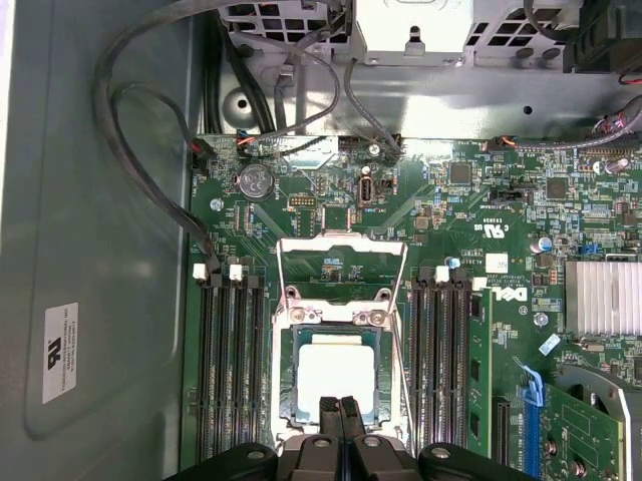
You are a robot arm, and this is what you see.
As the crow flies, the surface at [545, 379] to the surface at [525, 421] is 1 in.
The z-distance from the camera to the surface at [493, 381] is 9 in.
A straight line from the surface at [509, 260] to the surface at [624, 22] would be 5 in long.
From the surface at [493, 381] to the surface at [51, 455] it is 8 in.
